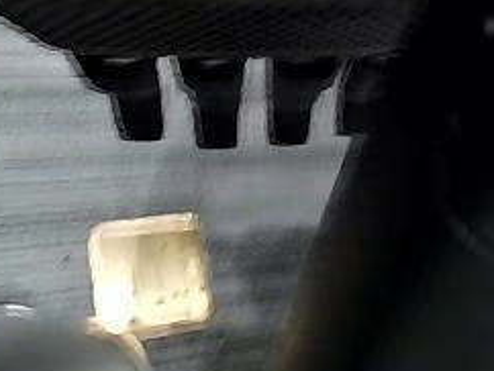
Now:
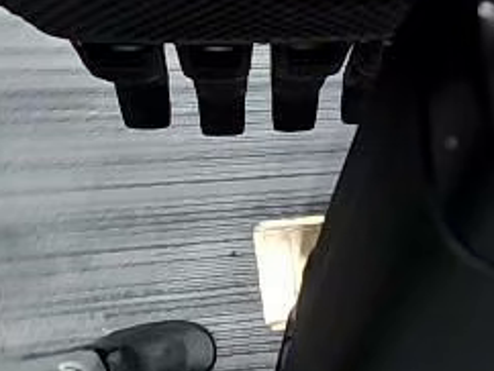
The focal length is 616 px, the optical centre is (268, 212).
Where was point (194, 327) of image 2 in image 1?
hidden
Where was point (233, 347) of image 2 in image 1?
hidden
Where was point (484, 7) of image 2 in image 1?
on the gripper
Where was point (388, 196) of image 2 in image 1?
on the gripper
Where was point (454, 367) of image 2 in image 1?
on the gripper
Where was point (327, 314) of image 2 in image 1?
on the gripper
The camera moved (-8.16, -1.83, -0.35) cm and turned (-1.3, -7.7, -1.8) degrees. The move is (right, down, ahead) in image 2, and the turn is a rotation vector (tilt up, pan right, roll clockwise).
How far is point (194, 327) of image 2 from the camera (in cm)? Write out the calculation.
Same point in image 1: hidden, so can't triangulate
Estimated depth ≈ 61.3 cm
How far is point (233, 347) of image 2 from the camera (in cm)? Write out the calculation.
Same point in image 1: hidden, so can't triangulate
Estimated depth ≈ 62.3 cm
